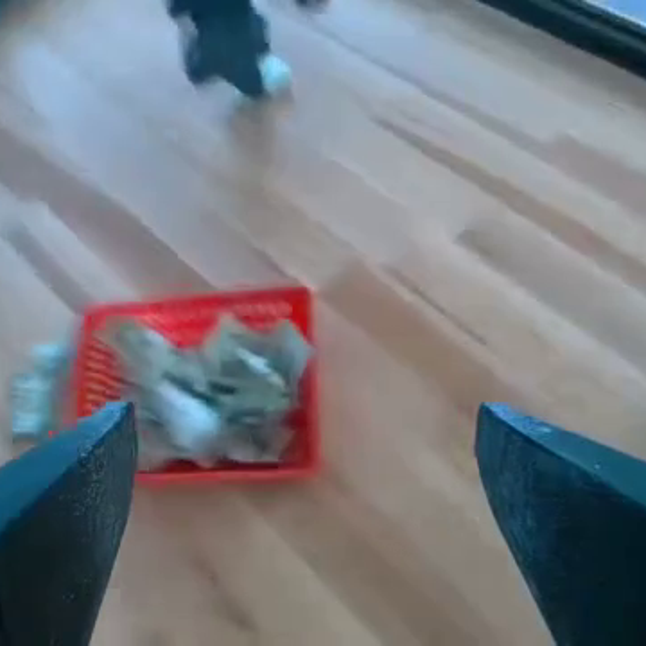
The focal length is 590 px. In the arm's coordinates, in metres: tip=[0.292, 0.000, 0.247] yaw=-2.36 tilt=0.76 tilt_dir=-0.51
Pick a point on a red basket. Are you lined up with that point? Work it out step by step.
Red basket: pixel (183, 316)
Spot straight below the gripper: (388, 509)
Error right in the picture ~ -0.120 m
Error up in the picture ~ 0.120 m
Picture right, in the arm's axes = (cos(yaw), sin(yaw)) = (cos(-2.36), sin(-2.36)) = (-0.710, -0.704)
Picture up, in the arm's axes = (-sin(yaw), cos(yaw)) = (0.704, -0.710)
Move = error right * picture right + error up * picture up = -0.120 * (-0.710, -0.704) + 0.120 * (0.704, -0.710) = (0.170, -0.001) m
New position = tip + move = (0.292, 0.000) + (0.170, -0.001) = (0.462, -0.001) m
Length of the move = sqrt(0.170**2 + (-0.001)**2) = 0.170 m
Lined up (within 0.02 m)? 0.170 >= 0.02, so no
